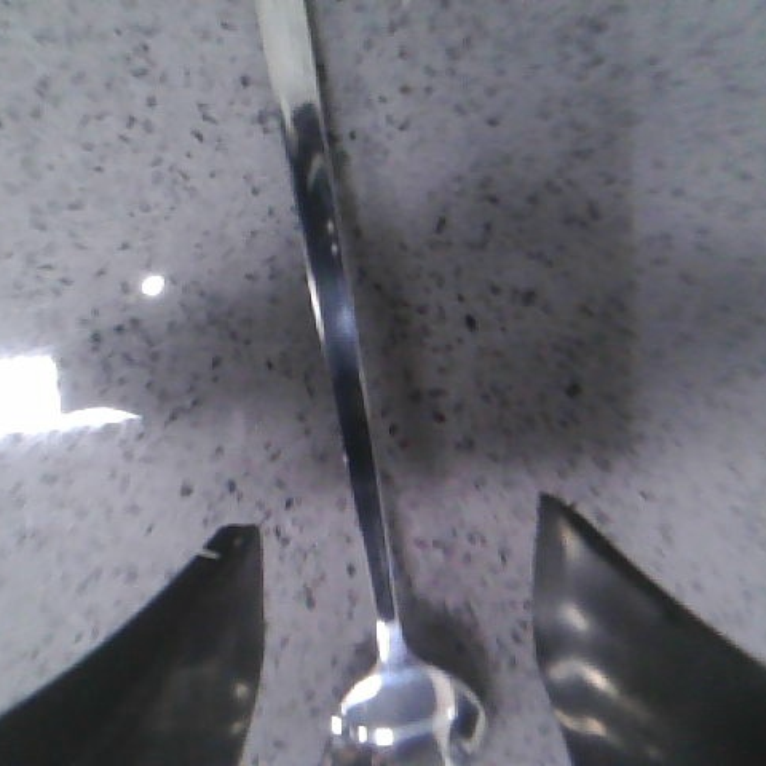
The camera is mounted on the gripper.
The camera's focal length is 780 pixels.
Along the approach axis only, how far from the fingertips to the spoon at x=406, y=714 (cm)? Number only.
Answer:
4.2
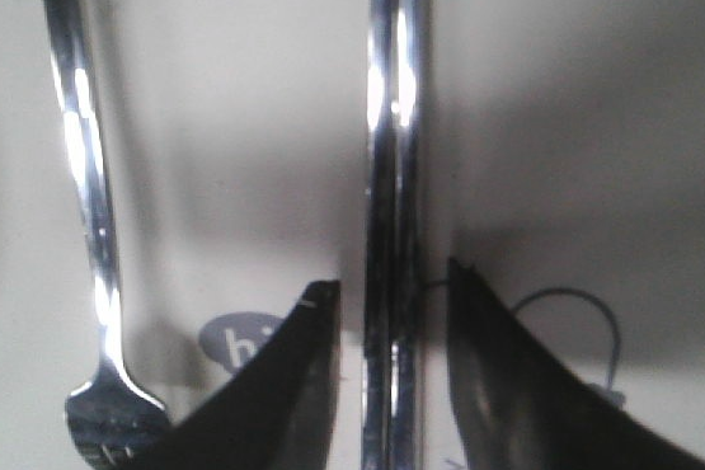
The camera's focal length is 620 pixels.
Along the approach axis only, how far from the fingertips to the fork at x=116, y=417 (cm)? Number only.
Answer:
0.5
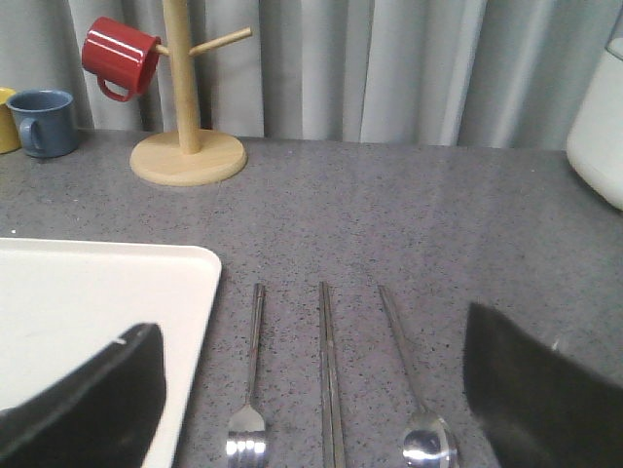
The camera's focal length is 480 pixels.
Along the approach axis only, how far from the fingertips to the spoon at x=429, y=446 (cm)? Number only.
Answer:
15.1
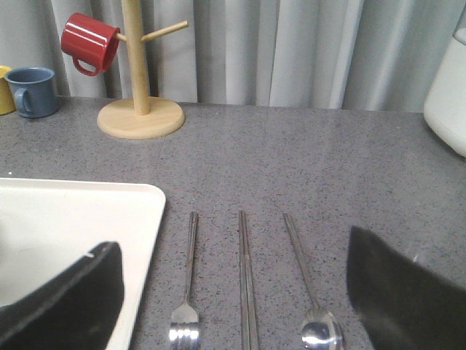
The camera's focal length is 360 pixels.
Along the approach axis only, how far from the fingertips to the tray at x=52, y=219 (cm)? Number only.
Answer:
27.4
